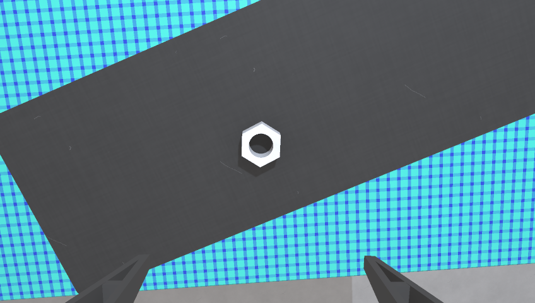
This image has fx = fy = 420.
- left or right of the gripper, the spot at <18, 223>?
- Left
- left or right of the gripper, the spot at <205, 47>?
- Left
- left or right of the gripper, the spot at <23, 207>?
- Left
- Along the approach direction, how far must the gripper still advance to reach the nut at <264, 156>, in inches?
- About 10.4 inches
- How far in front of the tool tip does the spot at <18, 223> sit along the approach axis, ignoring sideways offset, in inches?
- About 11.1 inches
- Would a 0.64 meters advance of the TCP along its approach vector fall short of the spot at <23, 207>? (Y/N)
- N
